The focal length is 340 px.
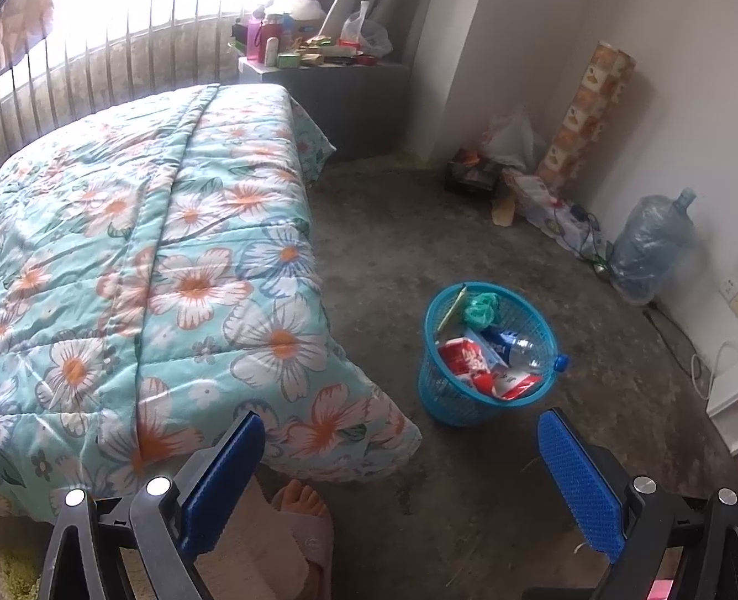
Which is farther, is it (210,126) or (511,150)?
(511,150)

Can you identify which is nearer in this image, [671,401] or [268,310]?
[268,310]

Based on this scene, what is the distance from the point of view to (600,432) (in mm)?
666

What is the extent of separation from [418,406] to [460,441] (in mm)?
113

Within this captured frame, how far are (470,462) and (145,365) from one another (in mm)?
628

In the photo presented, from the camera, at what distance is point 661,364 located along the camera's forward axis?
0.832 meters

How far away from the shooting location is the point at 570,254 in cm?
109.9

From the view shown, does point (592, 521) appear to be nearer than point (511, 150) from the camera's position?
Yes

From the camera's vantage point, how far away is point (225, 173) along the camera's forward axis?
287 mm

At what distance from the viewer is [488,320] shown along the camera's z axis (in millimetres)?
555

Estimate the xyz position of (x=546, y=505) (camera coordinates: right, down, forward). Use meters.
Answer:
(0.366, 0.433, 0.550)

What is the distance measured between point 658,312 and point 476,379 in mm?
1122

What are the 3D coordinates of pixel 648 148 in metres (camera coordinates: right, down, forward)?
(1.078, -0.636, 0.902)

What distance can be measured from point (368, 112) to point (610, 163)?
1.015 meters

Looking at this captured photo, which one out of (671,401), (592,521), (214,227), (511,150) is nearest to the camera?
(592,521)

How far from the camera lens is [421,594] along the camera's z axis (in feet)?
1.424

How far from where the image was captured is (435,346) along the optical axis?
0.524m

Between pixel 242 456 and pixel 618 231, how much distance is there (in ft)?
5.146

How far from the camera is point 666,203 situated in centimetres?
80.3

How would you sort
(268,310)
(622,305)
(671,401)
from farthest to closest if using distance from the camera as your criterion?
(622,305)
(671,401)
(268,310)

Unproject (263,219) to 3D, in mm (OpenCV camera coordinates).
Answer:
(-82, -62, 248)

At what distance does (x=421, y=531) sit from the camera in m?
0.514

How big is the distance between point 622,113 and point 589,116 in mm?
224
